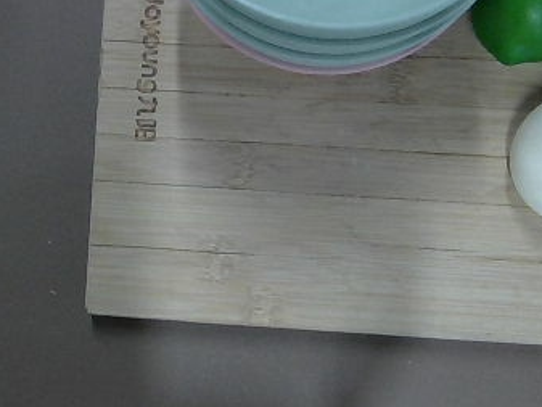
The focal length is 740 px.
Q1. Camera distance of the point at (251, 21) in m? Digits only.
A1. 0.251

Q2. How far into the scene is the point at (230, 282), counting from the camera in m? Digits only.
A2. 0.349

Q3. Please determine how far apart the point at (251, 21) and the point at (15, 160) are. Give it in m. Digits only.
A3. 0.167

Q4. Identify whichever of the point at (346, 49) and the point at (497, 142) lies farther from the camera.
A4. point at (497, 142)

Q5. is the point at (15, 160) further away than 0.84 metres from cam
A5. No

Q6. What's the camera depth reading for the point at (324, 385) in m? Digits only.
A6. 0.362

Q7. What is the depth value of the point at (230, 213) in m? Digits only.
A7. 0.349

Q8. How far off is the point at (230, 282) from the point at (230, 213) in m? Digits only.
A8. 0.032

